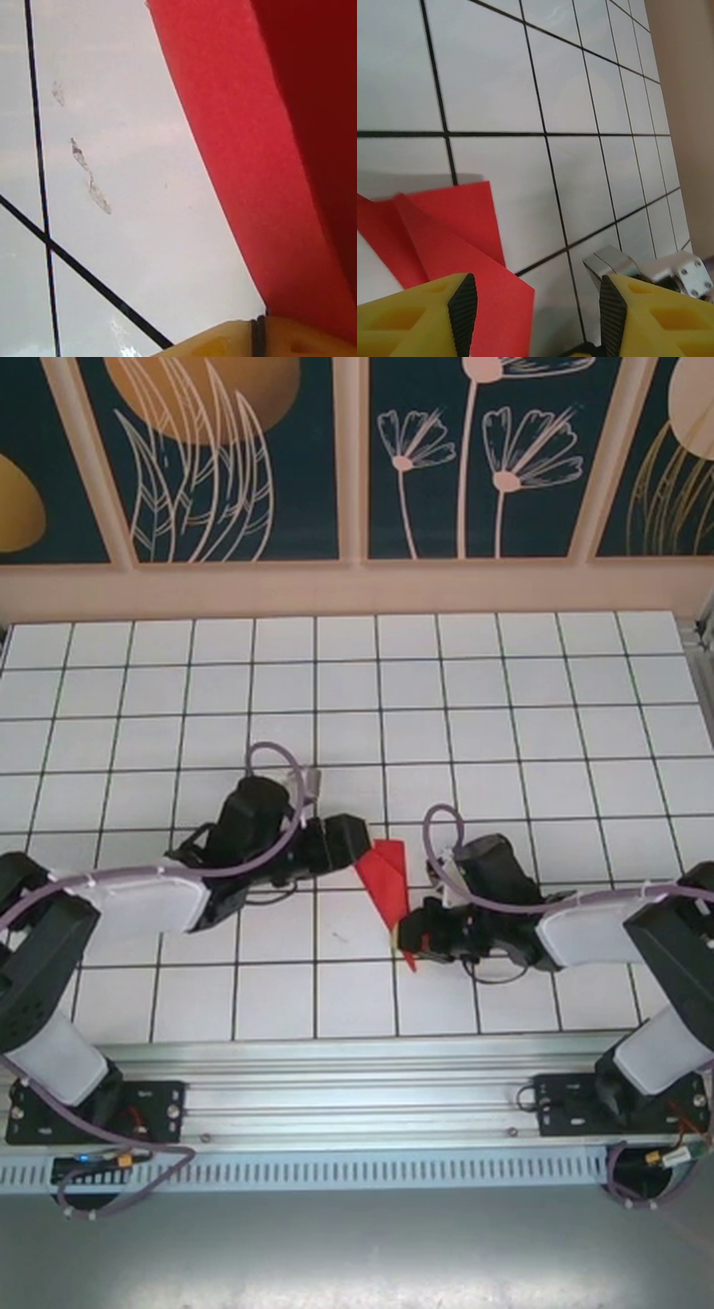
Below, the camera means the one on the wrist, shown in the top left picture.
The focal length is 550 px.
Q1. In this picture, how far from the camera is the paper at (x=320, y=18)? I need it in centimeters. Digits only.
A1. 6.3

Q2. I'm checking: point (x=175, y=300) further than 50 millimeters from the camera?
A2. Yes

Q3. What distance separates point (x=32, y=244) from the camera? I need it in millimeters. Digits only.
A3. 194

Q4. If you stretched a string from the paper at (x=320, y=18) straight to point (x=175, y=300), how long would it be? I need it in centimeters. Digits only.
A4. 7.8

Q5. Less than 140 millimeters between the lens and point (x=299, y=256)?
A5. Yes

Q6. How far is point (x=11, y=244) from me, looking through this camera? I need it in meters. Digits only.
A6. 0.214

